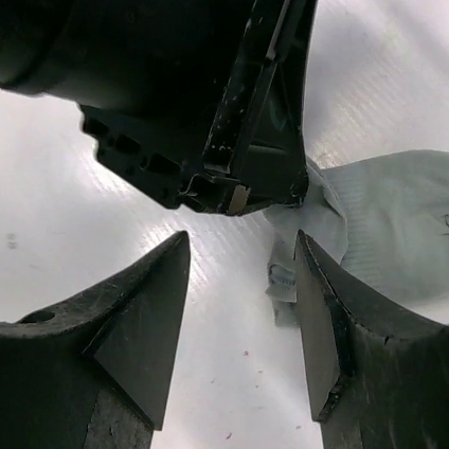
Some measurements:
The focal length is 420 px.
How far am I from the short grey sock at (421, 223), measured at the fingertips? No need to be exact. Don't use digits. eleven centimetres
